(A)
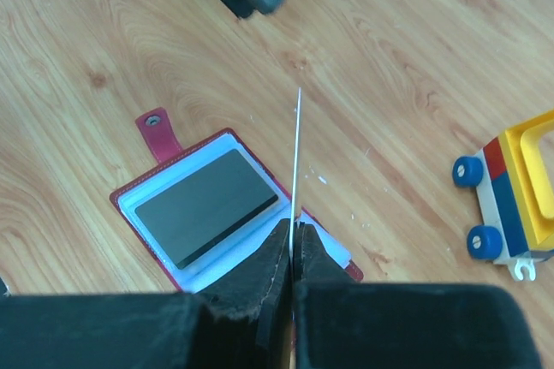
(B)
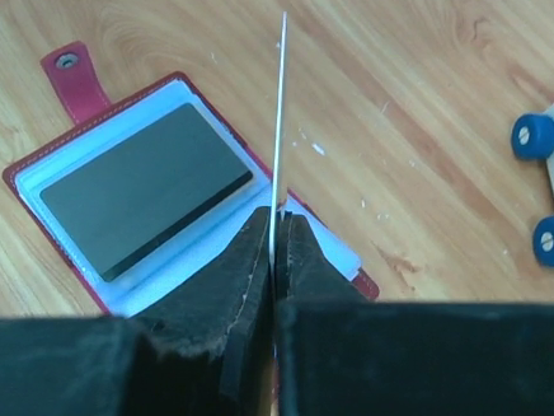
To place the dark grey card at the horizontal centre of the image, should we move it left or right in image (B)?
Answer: Right
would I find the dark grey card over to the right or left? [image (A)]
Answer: Left
